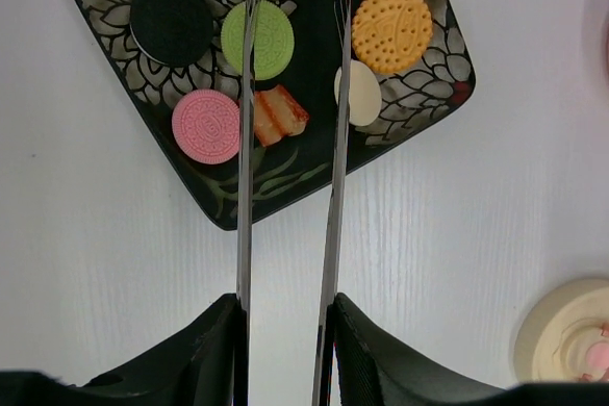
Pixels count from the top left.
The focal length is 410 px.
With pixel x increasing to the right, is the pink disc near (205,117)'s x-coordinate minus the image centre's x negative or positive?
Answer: negative
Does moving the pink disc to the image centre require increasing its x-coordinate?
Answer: yes
